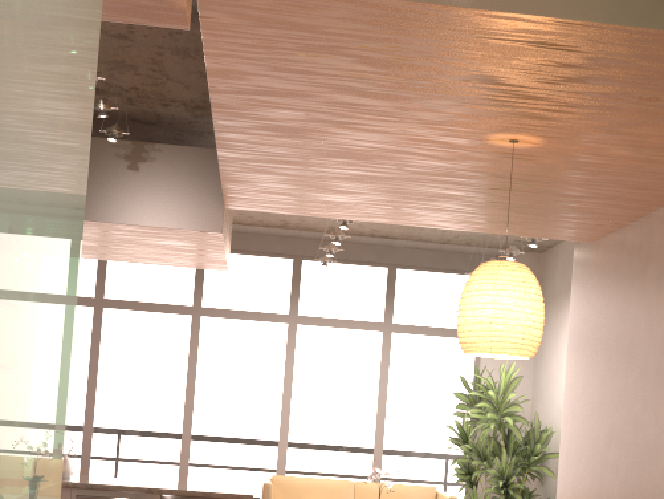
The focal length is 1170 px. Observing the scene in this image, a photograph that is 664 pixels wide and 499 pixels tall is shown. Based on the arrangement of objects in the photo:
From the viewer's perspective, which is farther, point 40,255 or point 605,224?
point 605,224

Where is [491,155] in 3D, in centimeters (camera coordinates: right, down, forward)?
(81, -47, 599)

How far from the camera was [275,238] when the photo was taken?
12.5 meters

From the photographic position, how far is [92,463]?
12121 millimetres

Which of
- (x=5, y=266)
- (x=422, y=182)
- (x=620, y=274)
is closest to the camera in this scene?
(x=5, y=266)

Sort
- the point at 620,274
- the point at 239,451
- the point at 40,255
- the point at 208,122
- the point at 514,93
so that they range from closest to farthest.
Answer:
1. the point at 40,255
2. the point at 514,93
3. the point at 620,274
4. the point at 208,122
5. the point at 239,451

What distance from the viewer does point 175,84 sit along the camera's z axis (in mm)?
7444

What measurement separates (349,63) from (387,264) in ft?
26.3

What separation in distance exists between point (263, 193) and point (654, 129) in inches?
115

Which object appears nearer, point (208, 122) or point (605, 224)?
point (605, 224)

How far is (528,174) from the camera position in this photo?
20.8 ft

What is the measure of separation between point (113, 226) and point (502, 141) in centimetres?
346

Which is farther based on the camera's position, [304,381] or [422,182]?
[304,381]

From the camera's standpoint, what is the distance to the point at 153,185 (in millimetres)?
8125

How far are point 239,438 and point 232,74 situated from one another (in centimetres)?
779

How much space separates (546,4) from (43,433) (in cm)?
279

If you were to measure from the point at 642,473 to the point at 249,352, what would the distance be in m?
6.32

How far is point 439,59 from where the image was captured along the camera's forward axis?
179 inches

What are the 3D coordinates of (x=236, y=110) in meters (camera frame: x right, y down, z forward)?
(-0.44, -0.63, 5.55)

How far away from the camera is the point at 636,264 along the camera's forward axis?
7219 millimetres

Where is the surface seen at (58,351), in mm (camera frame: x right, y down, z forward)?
(-414, 155, 1782)

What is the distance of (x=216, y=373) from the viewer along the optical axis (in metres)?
12.3

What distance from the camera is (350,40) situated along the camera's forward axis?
441cm
